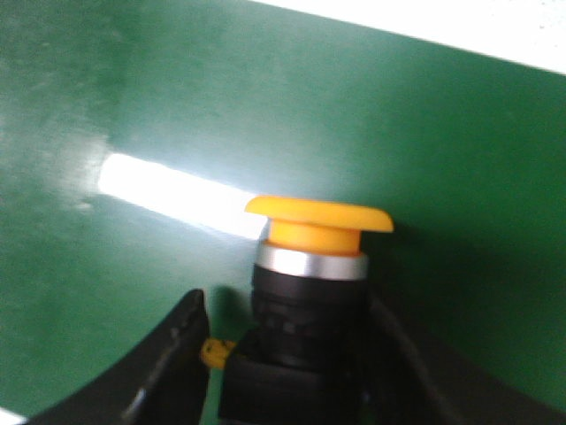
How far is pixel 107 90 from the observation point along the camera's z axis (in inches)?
5.45

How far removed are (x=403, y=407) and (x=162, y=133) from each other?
0.105 m

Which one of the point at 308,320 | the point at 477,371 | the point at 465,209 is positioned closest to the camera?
the point at 477,371

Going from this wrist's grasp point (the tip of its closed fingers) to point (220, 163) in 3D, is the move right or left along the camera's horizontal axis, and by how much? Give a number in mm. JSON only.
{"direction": "left", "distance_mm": 21}

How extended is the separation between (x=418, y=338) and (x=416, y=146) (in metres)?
0.063

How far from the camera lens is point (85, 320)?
134mm

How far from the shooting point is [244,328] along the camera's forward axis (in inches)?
5.04

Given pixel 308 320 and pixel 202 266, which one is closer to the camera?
pixel 308 320

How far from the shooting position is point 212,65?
136 mm

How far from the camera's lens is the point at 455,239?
12.6 centimetres

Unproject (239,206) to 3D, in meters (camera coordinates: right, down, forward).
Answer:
(-0.014, 0.001, 0.132)

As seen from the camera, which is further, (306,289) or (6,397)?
(6,397)

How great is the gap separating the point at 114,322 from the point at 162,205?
38 mm

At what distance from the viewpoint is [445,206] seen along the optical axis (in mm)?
127

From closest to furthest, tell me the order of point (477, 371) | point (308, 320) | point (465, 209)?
point (477, 371) < point (308, 320) < point (465, 209)

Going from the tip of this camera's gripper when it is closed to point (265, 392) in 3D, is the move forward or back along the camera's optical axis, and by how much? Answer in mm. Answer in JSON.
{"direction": "back", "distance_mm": 24}

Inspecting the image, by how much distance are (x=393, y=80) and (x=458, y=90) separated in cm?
1.9

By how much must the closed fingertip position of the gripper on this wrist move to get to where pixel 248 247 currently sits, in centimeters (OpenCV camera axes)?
(-1.2, -1.8, 1.4)

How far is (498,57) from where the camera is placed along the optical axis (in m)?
0.128

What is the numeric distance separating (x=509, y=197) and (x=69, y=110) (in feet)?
0.449

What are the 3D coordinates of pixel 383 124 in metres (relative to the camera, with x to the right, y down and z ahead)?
(0.029, -0.024, 0.130)

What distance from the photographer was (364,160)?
0.130 metres

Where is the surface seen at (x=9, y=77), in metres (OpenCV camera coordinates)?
(-0.090, -0.041, 0.142)

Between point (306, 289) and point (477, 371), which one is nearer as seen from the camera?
point (477, 371)

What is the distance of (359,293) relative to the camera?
0.102 metres

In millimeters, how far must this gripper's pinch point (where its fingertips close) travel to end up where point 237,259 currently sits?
26
